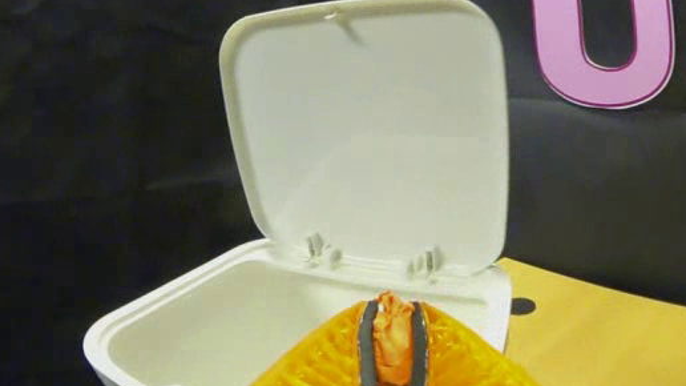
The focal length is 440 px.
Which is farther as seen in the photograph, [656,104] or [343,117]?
[656,104]

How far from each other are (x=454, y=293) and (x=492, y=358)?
16.2cm

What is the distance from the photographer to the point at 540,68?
29.37 inches

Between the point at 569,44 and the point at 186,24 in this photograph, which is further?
the point at 186,24

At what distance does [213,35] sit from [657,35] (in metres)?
0.92

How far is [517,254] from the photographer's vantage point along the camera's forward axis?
0.85 meters

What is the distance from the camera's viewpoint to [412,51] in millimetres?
231

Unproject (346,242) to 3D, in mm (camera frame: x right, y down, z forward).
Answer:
(2, 41, 319)

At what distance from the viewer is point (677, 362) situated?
0.39 meters

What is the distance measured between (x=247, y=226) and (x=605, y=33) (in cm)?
91.2

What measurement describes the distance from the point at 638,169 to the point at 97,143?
1.17 metres

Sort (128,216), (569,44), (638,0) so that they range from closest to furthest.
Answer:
(638,0), (569,44), (128,216)

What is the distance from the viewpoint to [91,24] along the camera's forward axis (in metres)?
0.89

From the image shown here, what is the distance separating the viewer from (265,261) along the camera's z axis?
0.32 m

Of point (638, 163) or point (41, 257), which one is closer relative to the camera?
point (638, 163)

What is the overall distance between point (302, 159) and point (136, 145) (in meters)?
0.83

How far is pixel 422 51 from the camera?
0.23 meters

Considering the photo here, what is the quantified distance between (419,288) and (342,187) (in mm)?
94

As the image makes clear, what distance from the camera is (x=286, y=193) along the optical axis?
33.2 cm

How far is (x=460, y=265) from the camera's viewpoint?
0.914ft

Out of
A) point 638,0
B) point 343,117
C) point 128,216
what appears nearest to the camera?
point 343,117

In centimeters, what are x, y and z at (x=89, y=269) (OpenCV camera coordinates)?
(-67.3, 24.6, 100.8)

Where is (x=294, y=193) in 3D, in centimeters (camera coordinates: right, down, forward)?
(-3.6, 0.1, 32.8)
